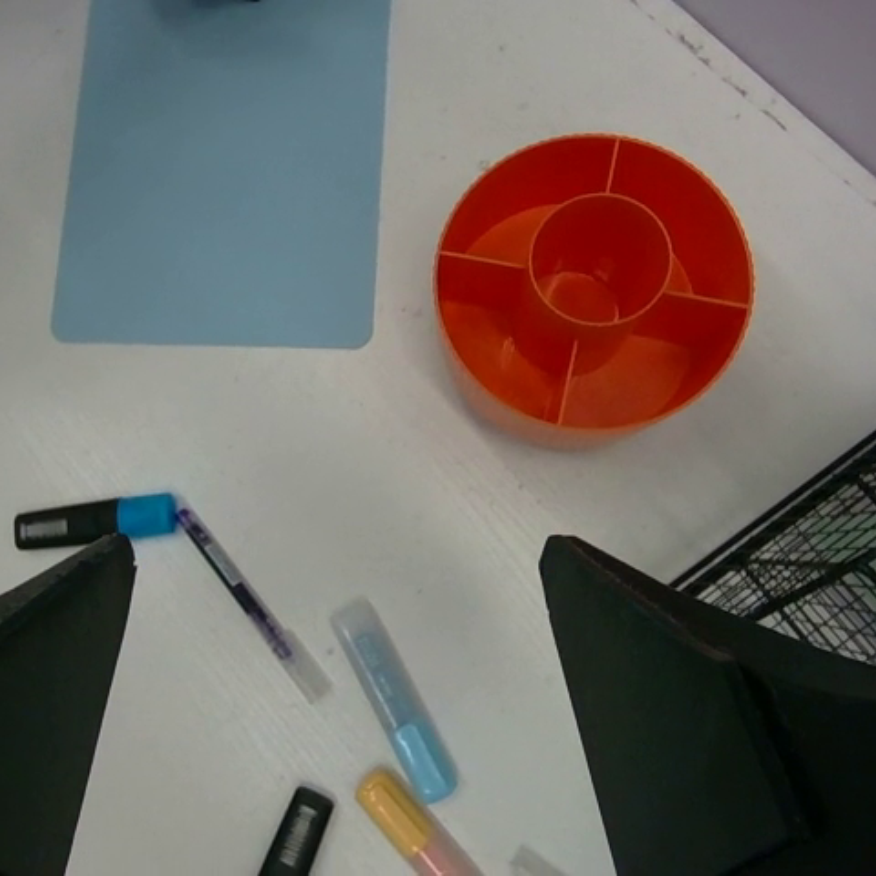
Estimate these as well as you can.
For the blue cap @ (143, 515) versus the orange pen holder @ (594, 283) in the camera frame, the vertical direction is down.
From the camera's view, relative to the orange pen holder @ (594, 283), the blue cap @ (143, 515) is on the left.
